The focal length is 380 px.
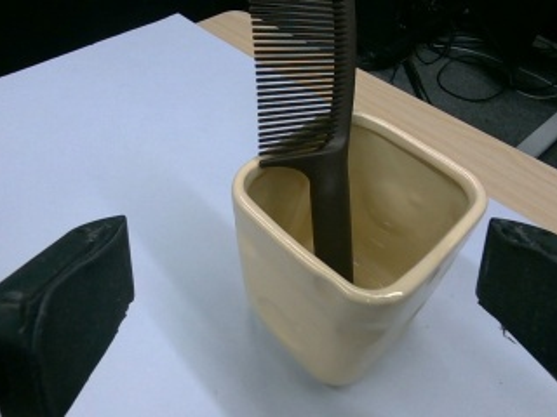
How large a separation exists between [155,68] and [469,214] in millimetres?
368

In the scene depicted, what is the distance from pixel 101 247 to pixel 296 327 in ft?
0.383

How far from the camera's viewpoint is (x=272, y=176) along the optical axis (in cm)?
17.0

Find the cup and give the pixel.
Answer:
(357, 268)

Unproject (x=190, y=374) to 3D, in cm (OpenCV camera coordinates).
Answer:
(-4.9, 9.2, 20.8)

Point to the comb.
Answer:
[314, 105]

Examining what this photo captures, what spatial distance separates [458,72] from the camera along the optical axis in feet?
5.196

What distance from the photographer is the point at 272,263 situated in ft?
0.485

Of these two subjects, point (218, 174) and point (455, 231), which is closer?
point (455, 231)

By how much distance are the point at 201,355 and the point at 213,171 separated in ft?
0.486

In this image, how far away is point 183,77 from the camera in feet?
1.296

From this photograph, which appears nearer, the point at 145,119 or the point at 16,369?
the point at 16,369

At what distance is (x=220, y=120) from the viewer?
350mm

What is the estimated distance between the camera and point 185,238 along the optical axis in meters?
0.266

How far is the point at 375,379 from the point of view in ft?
0.679

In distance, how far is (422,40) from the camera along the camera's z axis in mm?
1642

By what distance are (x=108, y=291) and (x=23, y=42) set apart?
2.553 feet

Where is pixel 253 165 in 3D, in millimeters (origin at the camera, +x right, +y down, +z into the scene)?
(-11, -18, 157)

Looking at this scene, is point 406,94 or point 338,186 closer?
point 338,186
